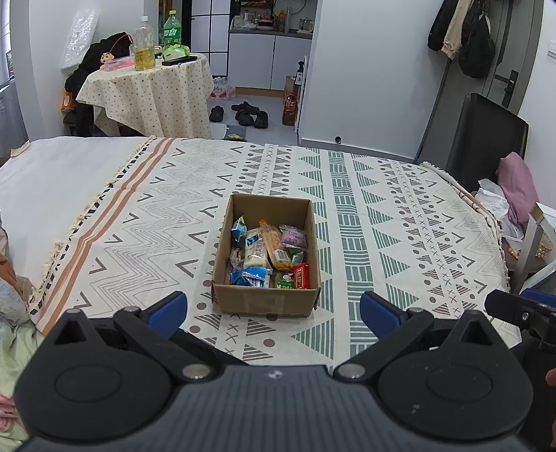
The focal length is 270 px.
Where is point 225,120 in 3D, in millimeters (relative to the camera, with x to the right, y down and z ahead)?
(-439, -889, 2084)

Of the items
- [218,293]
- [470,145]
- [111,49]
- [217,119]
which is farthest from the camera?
[217,119]

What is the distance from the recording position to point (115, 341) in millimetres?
77

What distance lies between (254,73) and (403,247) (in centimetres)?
264.4

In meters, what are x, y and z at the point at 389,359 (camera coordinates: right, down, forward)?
(0.031, 0.037, 0.063)

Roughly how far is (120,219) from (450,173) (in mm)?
1092

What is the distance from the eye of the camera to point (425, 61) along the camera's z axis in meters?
1.298

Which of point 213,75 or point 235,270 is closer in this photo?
point 235,270

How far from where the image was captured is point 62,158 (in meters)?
0.734

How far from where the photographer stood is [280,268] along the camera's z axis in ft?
1.444

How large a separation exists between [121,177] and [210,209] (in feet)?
1.069

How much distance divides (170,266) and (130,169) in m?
0.423

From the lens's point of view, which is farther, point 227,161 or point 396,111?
point 396,111

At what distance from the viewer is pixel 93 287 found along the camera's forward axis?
410 mm

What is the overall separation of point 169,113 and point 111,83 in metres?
0.280

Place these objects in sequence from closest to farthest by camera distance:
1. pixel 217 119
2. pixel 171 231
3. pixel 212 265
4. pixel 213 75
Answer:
1. pixel 212 265
2. pixel 171 231
3. pixel 217 119
4. pixel 213 75

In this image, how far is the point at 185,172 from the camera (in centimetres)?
71.7

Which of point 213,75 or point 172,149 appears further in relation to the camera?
point 213,75

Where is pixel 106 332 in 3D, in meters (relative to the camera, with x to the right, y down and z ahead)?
(-0.062, 0.038, 0.075)

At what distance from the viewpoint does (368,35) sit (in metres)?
1.255

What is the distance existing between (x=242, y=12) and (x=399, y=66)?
209.9cm

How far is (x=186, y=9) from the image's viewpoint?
2296 mm

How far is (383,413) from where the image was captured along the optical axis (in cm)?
4.3
